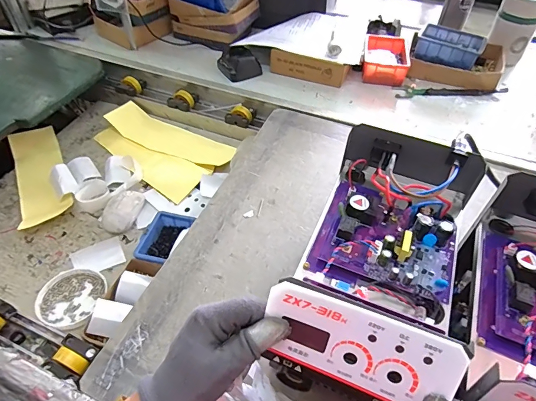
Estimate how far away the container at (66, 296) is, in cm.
56.8
